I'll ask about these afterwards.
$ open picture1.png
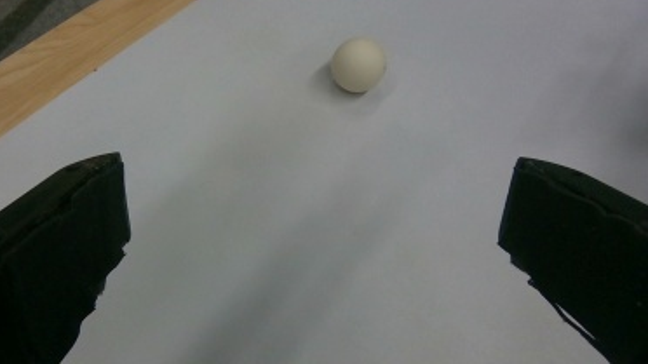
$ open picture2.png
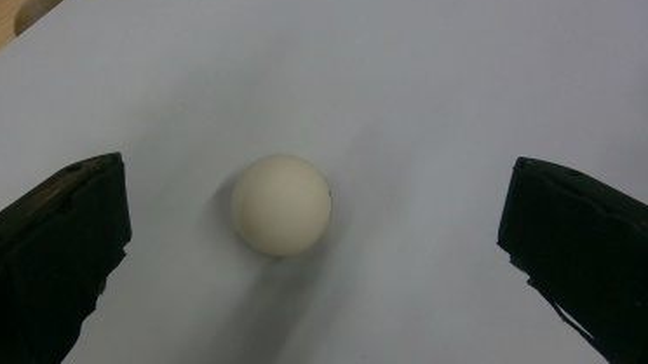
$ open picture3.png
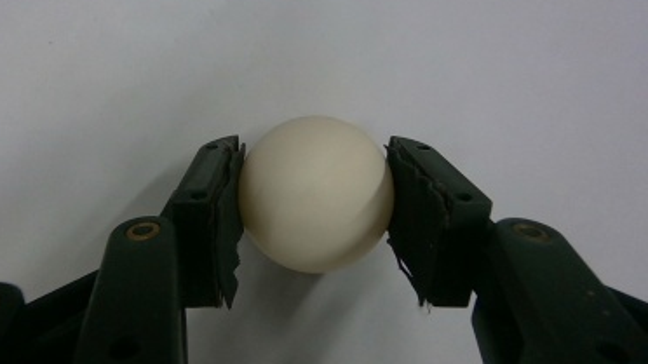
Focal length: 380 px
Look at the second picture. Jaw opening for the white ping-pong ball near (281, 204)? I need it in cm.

3.9 cm

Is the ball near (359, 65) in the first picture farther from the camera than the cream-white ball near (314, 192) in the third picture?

yes

